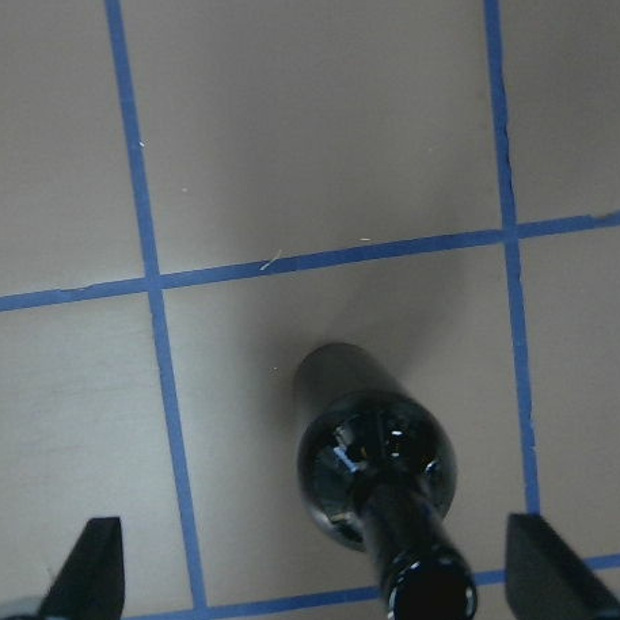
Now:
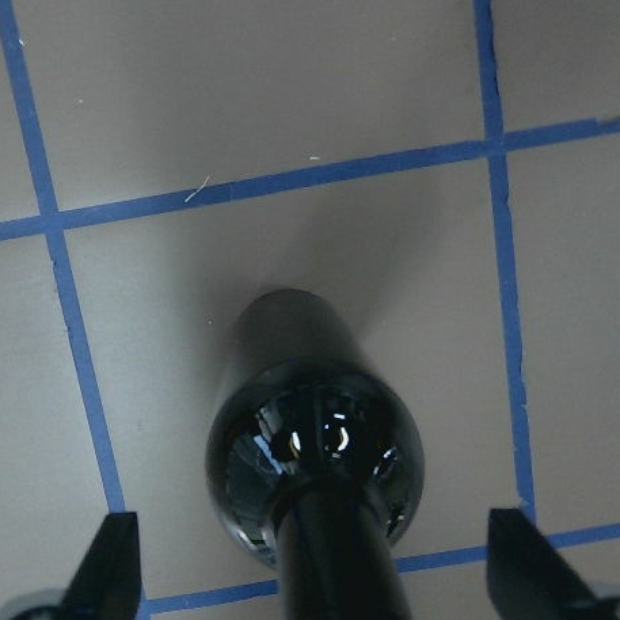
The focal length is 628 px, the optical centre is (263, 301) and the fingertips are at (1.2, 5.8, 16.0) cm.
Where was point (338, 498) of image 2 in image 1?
[400, 488]
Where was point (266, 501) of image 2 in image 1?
[346, 491]
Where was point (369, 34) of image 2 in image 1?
[411, 146]
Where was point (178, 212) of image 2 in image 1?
[254, 278]
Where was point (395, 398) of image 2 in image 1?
[436, 422]
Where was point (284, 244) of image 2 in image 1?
[338, 307]
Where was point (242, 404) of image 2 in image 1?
[322, 425]
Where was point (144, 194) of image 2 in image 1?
[229, 263]
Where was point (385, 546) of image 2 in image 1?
[440, 520]
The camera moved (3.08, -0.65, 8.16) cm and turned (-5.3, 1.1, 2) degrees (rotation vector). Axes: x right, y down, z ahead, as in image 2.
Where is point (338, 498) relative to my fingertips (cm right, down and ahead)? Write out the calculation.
In image 1: (400, 488)
Lens distortion: small
With the camera's turn undone = (400, 488) rotated by (5.3, -1.1, -2) degrees = (390, 421)
Shift in y = 421 - 498 = -77 px
Pixels from centre = 421 - 301 = 120 px
Depth = (focal length · move down - pixels from centre · move ahead) / shift = (628 · (-0.65) - 120 · 8.16) / (-77) = (-408.2 - 979.2) / (-77) = -1387.4 / (-77) = 18.0 cm
Right of the camera = (x - centre x) · depth / focal length = (338 - 263) · 18.0 / 628 = 2.1 cm
Down from the camera = (y - centre y) · depth / focal length = (498 - 301) · 18.0 / 628 = 5.6 cm
Offset = (right, down, depth) - fingertips = (2.1, 5.6, 18.0) - (1.2, 5.8, 16.0) = (0.9, -0.2, 2.0) cm
Is that point where the fingertips would close? no
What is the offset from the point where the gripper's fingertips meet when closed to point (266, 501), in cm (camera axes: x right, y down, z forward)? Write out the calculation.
In image 1: (346, 491)
Lens distortion: small
With the camera's turn undone = (346, 491) rotated by (5.3, -1.1, -2) degrees = (337, 426)
Shift in y = 426 - 501 = -75 px
Pixels from centre = 426 - 301 = 125 px
Depth = (focal length · move down - pixels from centre · move ahead) / shift = (628 · (-0.65) - 125 · 8.16) / (-75) = (-408.2 - 1020) / (-75) = -1428.2 / (-75) = 19.0 cm
Right of the camera = (x - centre x) · depth / focal length = (266 - 263) · 19.0 / 628 = 0.1 cm
Down from the camera = (y - centre y) · depth / focal length = (501 - 301) · 19.0 / 628 = 6.1 cm
Offset = (right, down, depth) - fingertips = (0.1, 6.1, 19.0) - (1.2, 5.8, 16.0) = (-1.1, 0.3, 3.0) cm
Is that point where the fingertips would close? no
